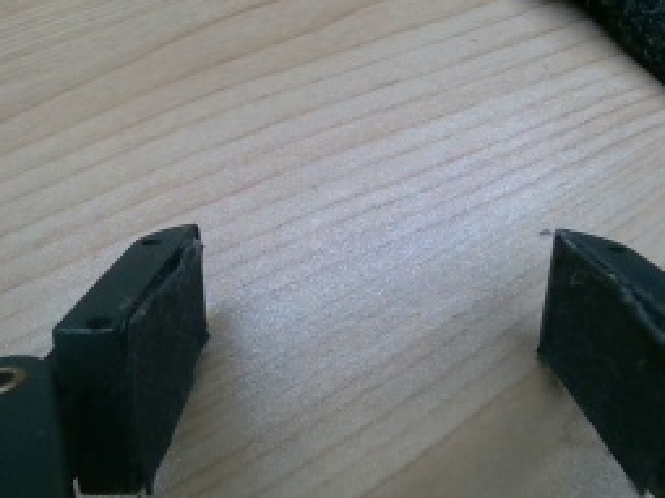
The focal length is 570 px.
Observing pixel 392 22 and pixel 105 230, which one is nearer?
pixel 105 230

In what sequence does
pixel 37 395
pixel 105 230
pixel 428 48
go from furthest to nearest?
pixel 428 48 → pixel 105 230 → pixel 37 395

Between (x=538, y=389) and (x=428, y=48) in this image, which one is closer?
(x=538, y=389)

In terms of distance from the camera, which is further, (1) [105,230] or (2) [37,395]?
(1) [105,230]

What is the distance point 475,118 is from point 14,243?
0.483 feet

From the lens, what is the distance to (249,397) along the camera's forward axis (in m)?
0.130

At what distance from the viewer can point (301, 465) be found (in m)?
0.123

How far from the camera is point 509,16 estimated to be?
0.222 meters

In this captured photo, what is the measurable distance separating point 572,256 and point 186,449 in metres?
0.083

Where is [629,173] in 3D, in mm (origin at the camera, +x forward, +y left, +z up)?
(185, -97, 25)

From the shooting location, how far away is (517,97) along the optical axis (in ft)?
0.659

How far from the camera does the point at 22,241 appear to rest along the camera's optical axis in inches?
5.27

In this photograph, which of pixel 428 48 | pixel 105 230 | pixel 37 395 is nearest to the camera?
pixel 37 395

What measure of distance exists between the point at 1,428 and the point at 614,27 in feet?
0.781

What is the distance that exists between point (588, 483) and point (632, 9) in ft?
0.558

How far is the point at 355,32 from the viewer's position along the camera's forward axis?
0.218 m

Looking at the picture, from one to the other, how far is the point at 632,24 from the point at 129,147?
0.613 ft

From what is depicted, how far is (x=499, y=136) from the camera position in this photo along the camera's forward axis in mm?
192

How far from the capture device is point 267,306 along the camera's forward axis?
0.152 metres

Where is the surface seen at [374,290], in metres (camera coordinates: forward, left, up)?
(0.162, -0.012, -0.012)

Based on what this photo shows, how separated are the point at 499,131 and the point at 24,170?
14.8 centimetres

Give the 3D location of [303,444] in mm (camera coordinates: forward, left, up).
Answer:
(127, 6, -44)

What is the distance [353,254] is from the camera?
0.168 meters
